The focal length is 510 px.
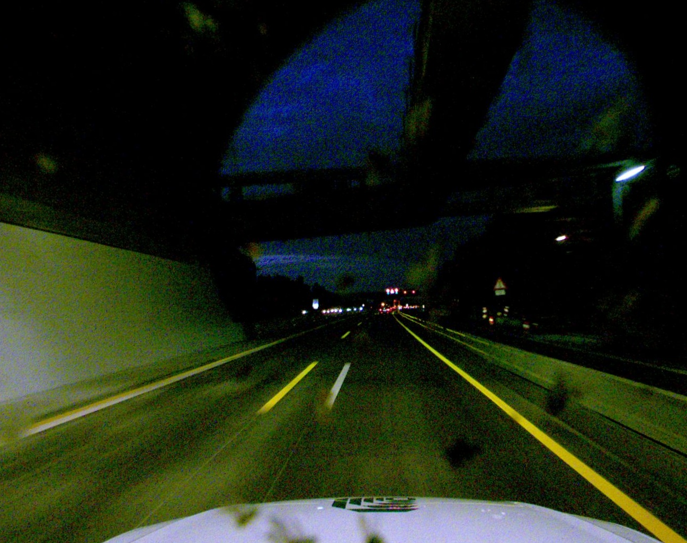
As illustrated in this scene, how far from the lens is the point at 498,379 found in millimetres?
9951

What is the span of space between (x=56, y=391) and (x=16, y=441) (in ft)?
12.1

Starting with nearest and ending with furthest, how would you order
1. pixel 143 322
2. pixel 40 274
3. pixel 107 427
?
pixel 107 427 → pixel 40 274 → pixel 143 322

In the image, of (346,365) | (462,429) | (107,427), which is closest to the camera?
(462,429)

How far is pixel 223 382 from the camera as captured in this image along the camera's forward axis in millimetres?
10546

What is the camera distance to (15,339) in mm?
9377

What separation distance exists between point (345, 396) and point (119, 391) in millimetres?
4248

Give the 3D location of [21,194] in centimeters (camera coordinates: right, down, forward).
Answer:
(-544, -127, 914)

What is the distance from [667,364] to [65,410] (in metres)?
12.2

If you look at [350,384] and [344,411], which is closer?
[344,411]

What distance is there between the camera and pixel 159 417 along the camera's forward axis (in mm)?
7263

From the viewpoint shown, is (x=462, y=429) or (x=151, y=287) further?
(x=151, y=287)

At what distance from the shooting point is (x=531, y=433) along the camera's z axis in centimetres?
581

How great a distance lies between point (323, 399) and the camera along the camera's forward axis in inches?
330

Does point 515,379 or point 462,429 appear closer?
point 462,429

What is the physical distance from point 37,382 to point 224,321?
12.1m

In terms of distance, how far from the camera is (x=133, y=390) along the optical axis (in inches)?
384

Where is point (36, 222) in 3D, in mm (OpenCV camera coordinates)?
(-5559, -855, 9749)

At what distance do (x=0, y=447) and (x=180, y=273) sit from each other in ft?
37.1

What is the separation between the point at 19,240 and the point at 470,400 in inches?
323

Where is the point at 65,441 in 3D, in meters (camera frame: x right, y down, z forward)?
(-3.23, 1.98, 6.10)

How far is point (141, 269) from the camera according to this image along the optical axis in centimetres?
1419

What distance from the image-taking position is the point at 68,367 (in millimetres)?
10692
